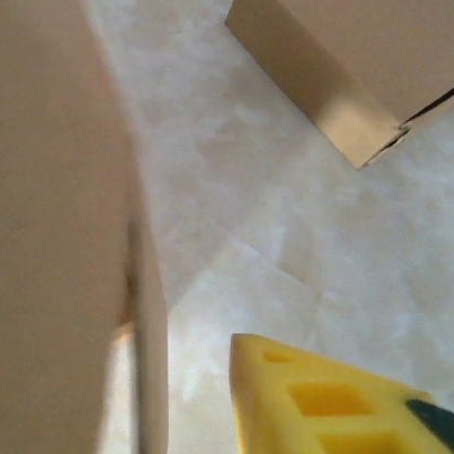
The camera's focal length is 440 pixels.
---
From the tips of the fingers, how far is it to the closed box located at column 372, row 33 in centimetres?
26.4 centimetres.
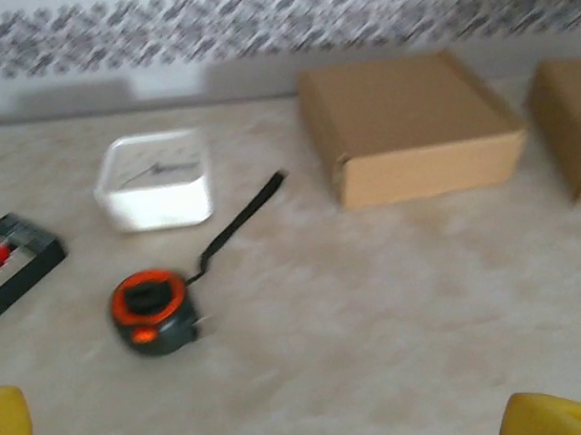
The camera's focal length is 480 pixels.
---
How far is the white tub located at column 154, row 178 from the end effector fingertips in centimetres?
32.1 centimetres.
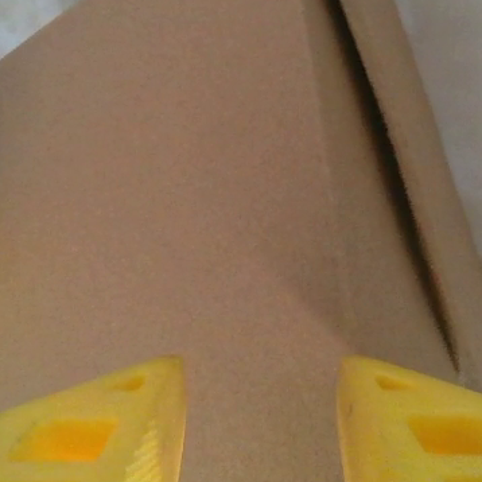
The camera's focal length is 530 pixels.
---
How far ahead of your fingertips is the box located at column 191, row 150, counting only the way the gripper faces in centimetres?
5.4 centimetres.
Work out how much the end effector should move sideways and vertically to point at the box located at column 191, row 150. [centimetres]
1.7 centimetres left, 2.2 centimetres up.
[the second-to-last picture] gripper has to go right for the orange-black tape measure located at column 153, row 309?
No.
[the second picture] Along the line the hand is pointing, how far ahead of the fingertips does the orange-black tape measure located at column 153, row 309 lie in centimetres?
17.9 centimetres.
